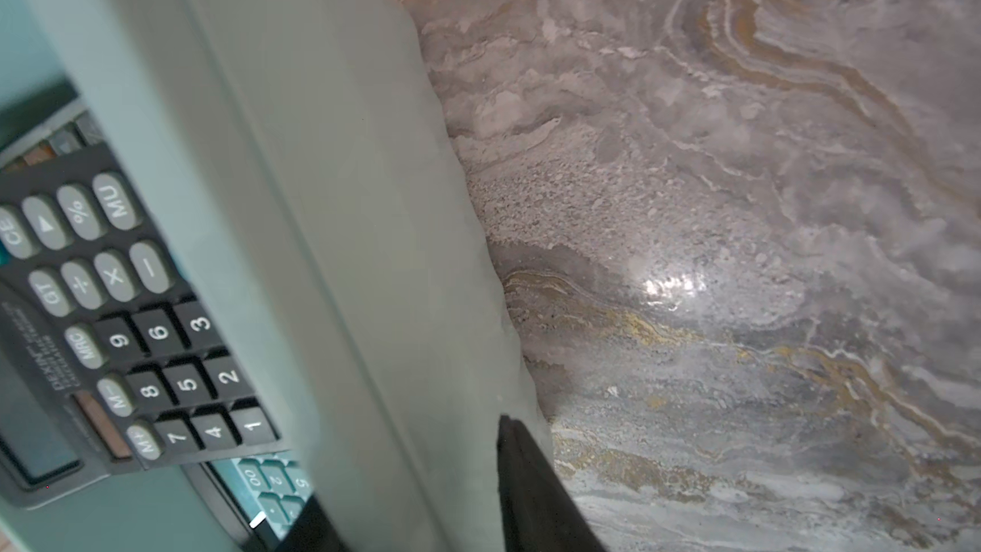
The TCP must translate sideways to align with the black calculator seen at column 84, row 380, by 14.3 centimeters left.
The approach-axis offset between the TCP and the black calculator seen at column 84, row 380 is 4.5 centimeters.
